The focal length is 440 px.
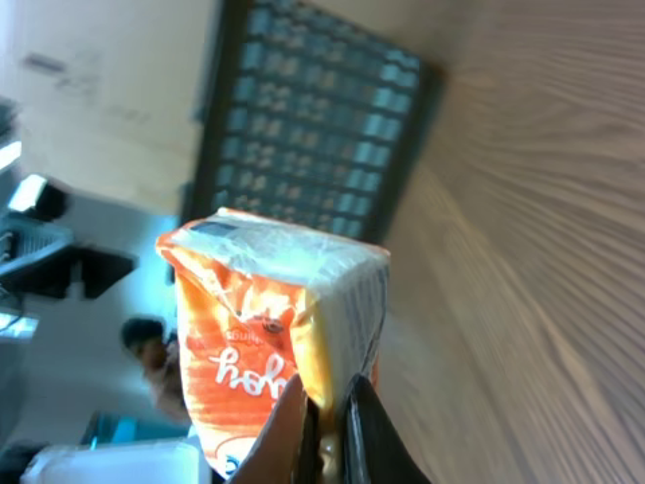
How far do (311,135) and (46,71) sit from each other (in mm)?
571

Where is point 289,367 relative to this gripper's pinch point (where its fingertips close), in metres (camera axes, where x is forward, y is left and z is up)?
(0.004, 0.009, 0.006)

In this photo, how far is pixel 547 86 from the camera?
339 mm

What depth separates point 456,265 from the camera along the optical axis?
1.317 ft

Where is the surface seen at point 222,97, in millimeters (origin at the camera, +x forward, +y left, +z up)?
(496, 113, 164)

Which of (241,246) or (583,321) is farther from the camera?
(583,321)

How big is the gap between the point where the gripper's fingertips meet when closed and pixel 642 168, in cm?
23.4

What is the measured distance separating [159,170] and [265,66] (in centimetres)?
46.3

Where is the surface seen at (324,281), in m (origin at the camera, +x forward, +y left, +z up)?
(0.085, 0.000, -0.008)

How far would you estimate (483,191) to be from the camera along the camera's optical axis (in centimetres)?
39.2

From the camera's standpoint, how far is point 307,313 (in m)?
0.078

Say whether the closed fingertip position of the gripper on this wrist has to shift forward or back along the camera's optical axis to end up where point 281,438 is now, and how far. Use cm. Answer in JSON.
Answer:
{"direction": "back", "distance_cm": 2.9}

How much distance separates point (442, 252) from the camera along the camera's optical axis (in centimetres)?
43.6

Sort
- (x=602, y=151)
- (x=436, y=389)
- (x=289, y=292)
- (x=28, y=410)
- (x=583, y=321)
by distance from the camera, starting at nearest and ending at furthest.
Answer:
(x=289, y=292)
(x=583, y=321)
(x=602, y=151)
(x=436, y=389)
(x=28, y=410)

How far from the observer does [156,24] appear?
76.5 centimetres

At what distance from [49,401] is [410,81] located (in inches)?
123.20

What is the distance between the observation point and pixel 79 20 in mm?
754

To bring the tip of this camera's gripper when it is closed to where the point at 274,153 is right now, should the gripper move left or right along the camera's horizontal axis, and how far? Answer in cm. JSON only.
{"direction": "left", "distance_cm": 6.0}

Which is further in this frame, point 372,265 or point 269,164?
point 269,164

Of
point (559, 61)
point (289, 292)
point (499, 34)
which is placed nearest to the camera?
point (289, 292)

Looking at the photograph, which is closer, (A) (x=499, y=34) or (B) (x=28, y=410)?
(A) (x=499, y=34)

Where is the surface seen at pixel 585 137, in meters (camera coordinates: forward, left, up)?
(0.283, -0.174, 0.069)

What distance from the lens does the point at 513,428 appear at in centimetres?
27.4

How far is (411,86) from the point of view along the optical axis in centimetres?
52.5

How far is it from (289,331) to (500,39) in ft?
1.493

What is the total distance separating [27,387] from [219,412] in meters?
3.255
